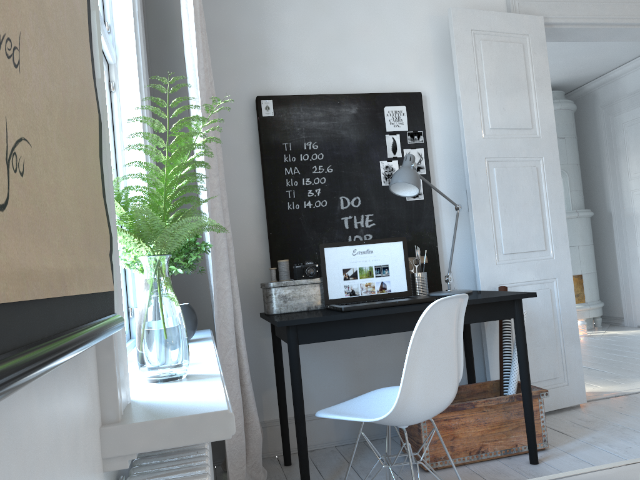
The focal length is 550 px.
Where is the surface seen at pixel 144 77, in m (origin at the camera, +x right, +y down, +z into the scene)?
(-0.66, -0.65, 2.08)

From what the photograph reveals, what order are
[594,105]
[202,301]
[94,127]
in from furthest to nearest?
[594,105] > [202,301] > [94,127]

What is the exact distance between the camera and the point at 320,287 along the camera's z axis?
8.74 feet

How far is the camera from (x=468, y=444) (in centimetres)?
253

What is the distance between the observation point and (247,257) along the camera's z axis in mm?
2964

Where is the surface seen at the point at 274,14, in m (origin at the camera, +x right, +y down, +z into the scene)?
(-0.25, -1.31, 3.07)

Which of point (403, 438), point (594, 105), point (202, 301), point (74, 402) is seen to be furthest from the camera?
point (594, 105)

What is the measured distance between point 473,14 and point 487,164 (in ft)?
2.84

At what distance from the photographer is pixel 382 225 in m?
3.07

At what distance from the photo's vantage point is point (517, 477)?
7.63 ft

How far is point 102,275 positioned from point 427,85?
9.50ft

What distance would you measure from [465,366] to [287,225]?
1317 mm

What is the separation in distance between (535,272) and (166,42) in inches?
94.8

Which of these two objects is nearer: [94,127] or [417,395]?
[94,127]

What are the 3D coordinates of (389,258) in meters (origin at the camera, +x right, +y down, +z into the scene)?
(0.34, 0.04, 2.73)

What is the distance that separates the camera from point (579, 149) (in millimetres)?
6796

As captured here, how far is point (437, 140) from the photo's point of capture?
3.24m

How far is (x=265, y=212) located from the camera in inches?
118

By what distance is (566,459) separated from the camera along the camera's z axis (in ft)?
8.14

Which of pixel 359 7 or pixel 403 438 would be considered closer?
pixel 403 438

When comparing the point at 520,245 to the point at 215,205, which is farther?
the point at 520,245

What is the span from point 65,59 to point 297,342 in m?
1.79

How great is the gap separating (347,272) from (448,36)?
1.64 m
